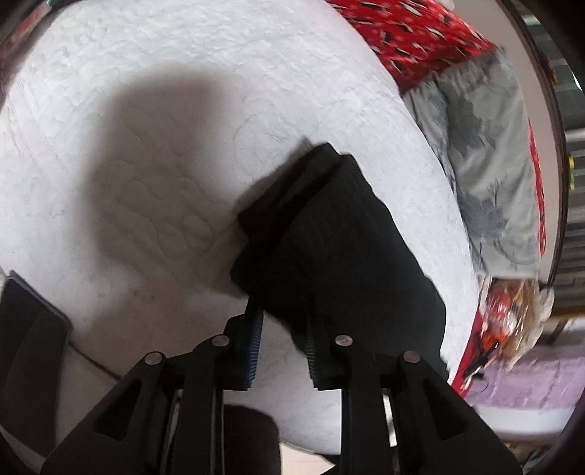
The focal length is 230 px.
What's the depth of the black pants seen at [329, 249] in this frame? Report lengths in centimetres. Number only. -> 12.8
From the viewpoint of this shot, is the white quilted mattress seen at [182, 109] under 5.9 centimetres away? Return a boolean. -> False
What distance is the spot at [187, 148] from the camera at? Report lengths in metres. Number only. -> 0.114
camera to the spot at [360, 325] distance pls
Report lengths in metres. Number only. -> 0.159
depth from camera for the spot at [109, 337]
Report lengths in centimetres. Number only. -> 9.1
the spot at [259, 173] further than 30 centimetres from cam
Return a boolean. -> False
